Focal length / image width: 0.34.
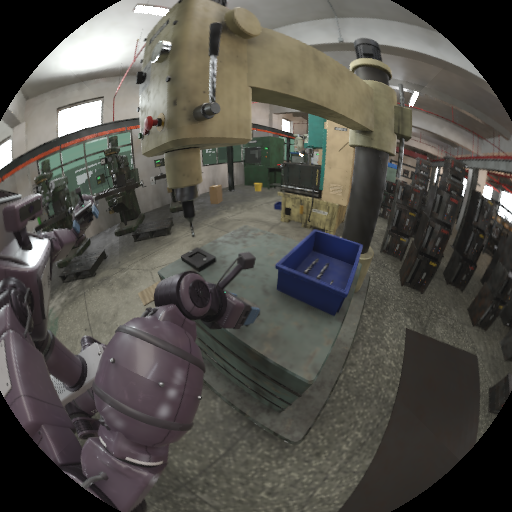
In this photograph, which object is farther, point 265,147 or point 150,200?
point 265,147

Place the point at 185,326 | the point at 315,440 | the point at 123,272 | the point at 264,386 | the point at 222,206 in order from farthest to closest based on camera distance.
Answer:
the point at 222,206, the point at 123,272, the point at 315,440, the point at 264,386, the point at 185,326

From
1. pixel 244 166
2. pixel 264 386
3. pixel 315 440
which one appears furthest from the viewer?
pixel 244 166

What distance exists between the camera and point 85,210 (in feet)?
1.459

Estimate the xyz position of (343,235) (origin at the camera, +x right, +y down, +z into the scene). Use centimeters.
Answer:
(70.8, -16.6, 128.4)

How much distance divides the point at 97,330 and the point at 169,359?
1.893 meters

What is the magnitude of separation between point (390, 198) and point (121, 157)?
6.154 m

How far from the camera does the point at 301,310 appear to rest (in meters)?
0.470

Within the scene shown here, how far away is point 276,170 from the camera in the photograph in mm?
5719

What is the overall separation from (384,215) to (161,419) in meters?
5.101

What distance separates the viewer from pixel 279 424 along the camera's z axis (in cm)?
58.4

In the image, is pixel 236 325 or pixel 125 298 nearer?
pixel 236 325

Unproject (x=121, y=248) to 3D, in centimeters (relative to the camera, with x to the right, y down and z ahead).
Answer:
(-240.2, -13.4, 246.9)

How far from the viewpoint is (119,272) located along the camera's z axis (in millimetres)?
1898

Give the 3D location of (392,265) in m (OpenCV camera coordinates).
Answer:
(1.975, 0.137, 1.983)

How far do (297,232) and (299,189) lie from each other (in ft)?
2.481

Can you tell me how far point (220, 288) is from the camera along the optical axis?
29.1cm

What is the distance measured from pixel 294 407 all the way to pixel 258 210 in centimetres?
362.7

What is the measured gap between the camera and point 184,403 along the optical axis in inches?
4.41

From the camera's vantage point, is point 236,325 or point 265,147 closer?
point 236,325

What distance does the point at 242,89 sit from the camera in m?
0.359

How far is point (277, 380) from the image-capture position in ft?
1.256

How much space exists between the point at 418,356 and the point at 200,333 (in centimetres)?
172.9
